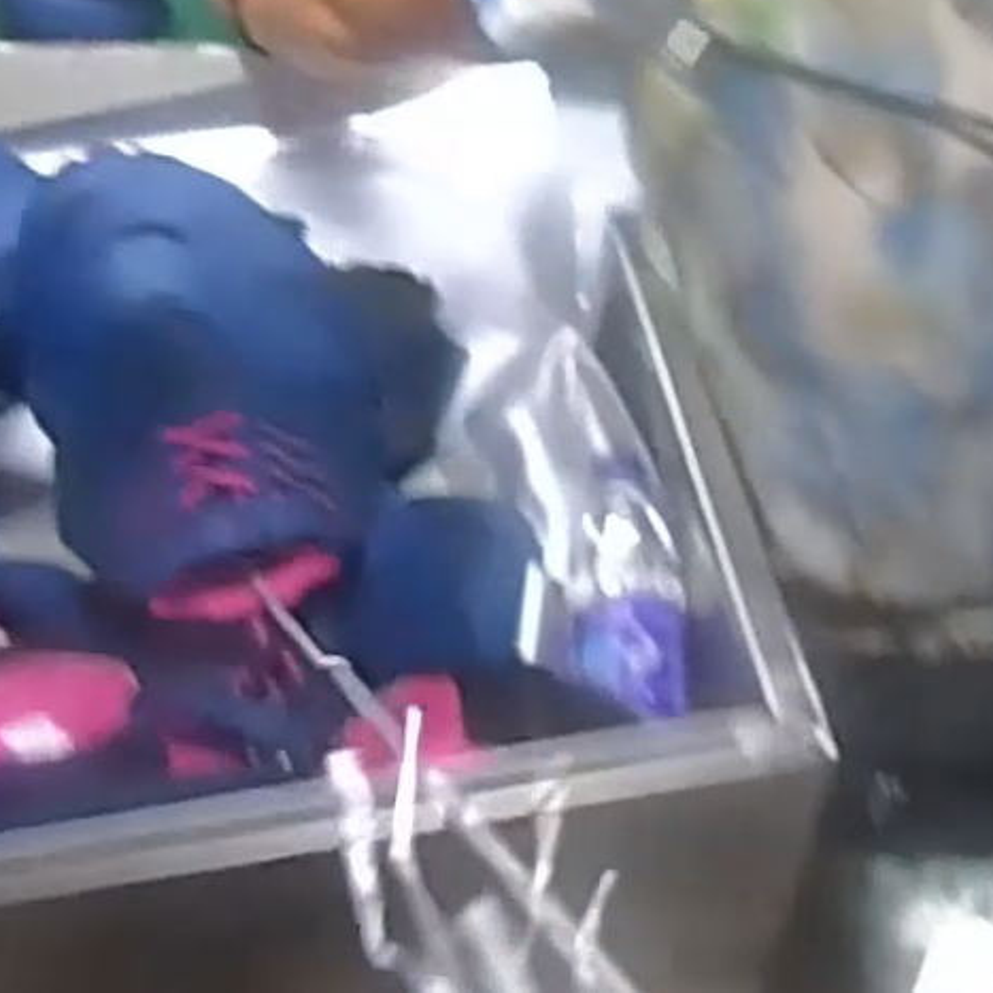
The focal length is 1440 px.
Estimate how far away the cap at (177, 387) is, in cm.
68.5
